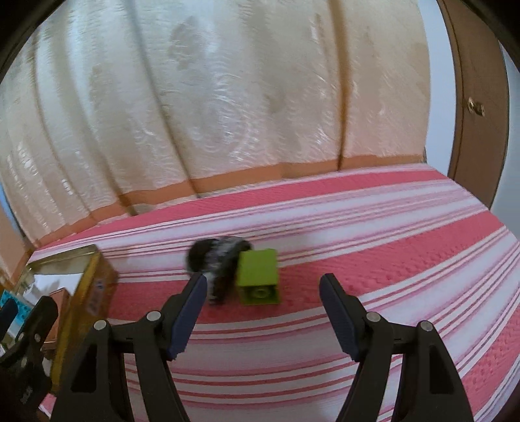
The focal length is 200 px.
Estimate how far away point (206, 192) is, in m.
0.343
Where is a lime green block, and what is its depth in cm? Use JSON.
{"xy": [258, 276], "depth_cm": 15.2}
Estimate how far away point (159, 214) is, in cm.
32.0
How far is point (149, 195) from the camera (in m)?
0.325
